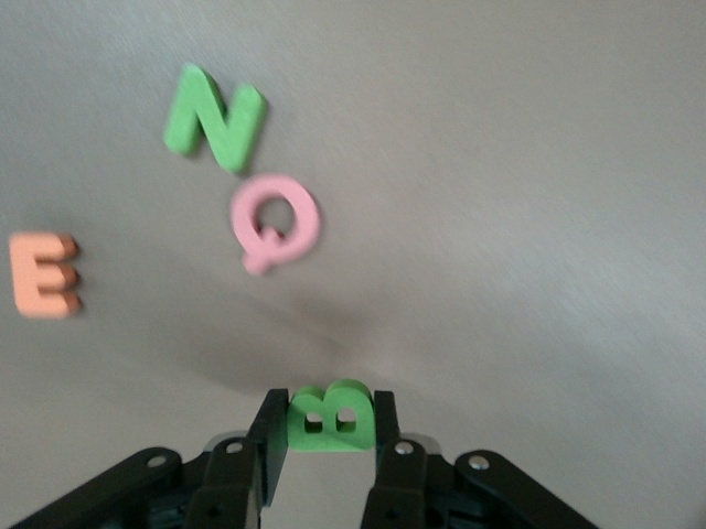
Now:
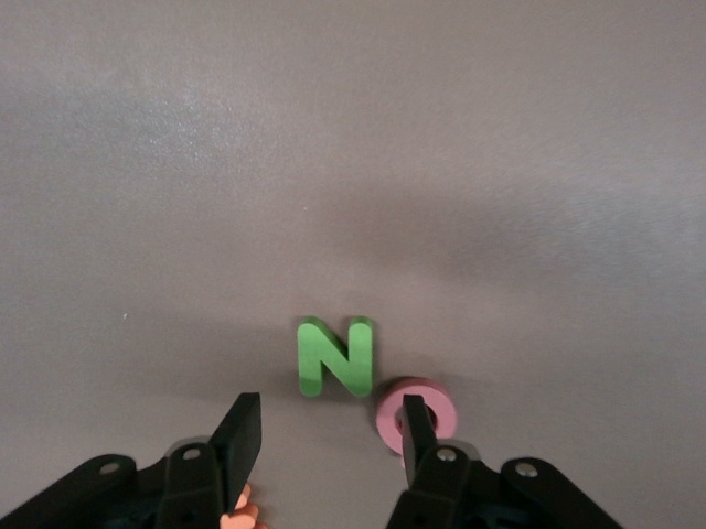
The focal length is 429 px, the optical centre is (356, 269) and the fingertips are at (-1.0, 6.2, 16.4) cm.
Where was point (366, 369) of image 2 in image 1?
[241, 143]
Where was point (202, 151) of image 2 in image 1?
out of view
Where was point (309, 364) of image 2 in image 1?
[182, 109]
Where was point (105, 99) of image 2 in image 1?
out of view
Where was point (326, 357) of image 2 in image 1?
[203, 110]
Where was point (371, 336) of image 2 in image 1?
[258, 111]
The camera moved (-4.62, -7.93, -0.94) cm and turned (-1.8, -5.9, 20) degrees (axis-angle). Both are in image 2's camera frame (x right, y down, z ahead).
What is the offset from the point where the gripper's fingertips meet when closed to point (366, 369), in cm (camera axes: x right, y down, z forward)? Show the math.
In image 1: (241, 143)
Lens distortion: small
Corrected for the turn = (241, 143) rotated by (1.8, 5.9, -20) degrees = (248, 171)
Shift in y = 171 - 369 = -198 px
Pixels from centre = 171 - 269 = -98 px
Depth = (focal length * move down - pixels from centre * move ahead) / shift = (429 * (-7.93) - (-98) * (-0.94)) / (-198) = (-3401.97 - 92.12) / (-198) = -3494.09 / (-198) = 17.6 cm
Right of the camera = (x - centre x) * depth / focal length = (366 - 356) * 17.6 / 429 = 0.4 cm
Down from the camera = (y - centre y) * depth / focal length = (369 - 269) * 17.6 / 429 = 4.1 cm
Offset = (right, down, depth) - fingertips = (0.4, 4.1, 17.6) - (-1.0, 6.2, 16.4) = (1.4, -2.1, 1.2) cm
Between the fingers? no
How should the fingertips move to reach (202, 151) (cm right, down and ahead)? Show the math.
In image 1: out of view, so can't triangulate
Depth ~ 16.4 cm
Right of the camera = (x - centre x) * depth / focal length = (202 - 356) * 16.4 / 429 = -5.9 cm
Down from the camera = (y - centre y) * depth / focal length = (151 - 269) * 16.4 / 429 = -4.5 cm
Offset = (right, down, depth) - fingertips = (-5.9, -4.5, 16.4) - (-1.0, 6.2, 16.4) = (-4.9, -10.7, 0.0) cm
Between the fingers? no
